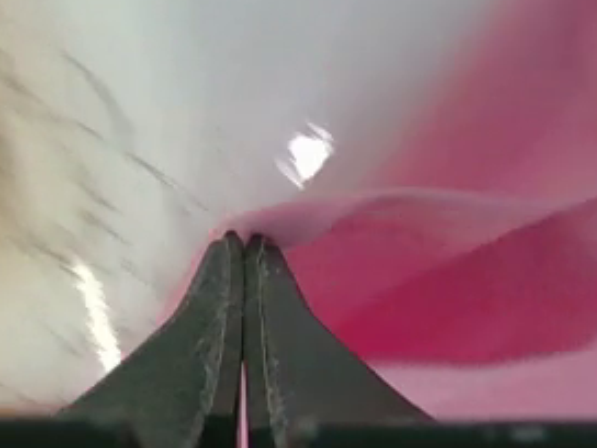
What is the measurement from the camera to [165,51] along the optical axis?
0.660ft

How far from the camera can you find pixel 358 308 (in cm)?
19.1

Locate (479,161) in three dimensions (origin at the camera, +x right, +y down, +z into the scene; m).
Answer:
(0.036, -0.013, 0.174)

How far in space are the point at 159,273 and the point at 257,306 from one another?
0.371ft

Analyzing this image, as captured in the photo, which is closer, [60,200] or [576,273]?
[576,273]

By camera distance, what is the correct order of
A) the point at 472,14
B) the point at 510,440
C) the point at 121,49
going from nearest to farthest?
the point at 510,440 < the point at 472,14 < the point at 121,49

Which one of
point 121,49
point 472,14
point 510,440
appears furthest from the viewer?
point 121,49

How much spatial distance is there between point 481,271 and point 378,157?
0.109 ft

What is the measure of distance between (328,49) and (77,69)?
0.066m

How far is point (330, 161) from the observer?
0.643 ft

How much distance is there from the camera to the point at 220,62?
0.197 meters

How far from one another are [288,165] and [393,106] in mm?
29

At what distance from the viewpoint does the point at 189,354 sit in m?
0.095

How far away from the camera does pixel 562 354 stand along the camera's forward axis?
18.2 centimetres

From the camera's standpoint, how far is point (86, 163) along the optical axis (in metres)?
0.218

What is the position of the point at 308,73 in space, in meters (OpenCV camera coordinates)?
(0.002, -0.034, 0.191)

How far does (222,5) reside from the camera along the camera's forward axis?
19.3cm

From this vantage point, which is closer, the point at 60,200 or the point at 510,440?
the point at 510,440

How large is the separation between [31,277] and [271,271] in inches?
5.07

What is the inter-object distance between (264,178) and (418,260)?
0.042 m

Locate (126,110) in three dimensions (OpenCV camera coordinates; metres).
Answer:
(-0.043, -0.028, 0.210)

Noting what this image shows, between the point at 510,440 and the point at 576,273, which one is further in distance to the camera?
the point at 576,273

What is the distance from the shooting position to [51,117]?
0.218 m
